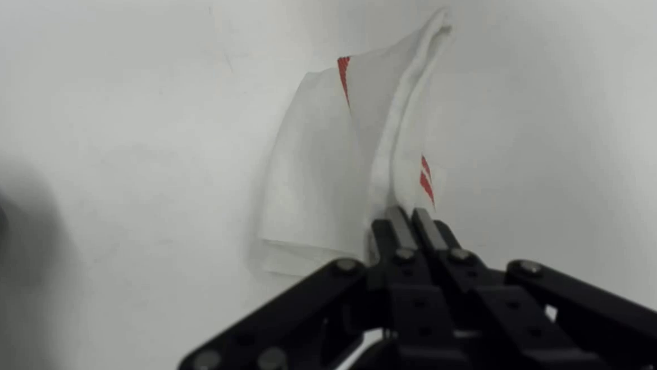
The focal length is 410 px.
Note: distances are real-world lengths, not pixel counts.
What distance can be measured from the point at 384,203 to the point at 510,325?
0.081 meters

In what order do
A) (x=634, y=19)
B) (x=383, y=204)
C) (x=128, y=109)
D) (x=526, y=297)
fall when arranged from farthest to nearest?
1. (x=128, y=109)
2. (x=634, y=19)
3. (x=383, y=204)
4. (x=526, y=297)

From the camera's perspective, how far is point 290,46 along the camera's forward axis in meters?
0.371

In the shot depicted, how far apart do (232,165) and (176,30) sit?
5.24 inches

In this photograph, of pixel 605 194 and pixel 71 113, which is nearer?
pixel 605 194

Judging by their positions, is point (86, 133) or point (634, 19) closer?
point (634, 19)

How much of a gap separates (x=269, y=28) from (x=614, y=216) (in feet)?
1.131

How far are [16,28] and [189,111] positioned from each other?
7.49 inches

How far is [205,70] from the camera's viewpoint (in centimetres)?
38.2

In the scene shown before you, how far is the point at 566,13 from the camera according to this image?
343mm

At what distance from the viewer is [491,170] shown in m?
0.364

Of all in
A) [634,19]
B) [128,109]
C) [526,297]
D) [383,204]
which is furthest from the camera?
[128,109]

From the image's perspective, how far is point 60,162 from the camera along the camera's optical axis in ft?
1.344

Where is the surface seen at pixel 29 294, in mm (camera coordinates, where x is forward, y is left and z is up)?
(431, 313, -115)

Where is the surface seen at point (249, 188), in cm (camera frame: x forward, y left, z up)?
(38.9, 7.5, -0.3)

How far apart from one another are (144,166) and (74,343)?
0.208 metres

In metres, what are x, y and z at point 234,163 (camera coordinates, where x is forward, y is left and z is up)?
(0.388, 0.088, 0.020)

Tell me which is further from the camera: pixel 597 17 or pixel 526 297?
pixel 597 17

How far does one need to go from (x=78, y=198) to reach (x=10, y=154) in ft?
0.270

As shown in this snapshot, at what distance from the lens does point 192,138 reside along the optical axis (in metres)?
0.390

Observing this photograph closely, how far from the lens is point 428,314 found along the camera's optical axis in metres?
0.094

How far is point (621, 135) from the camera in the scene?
34.9 centimetres

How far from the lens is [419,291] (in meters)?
0.103
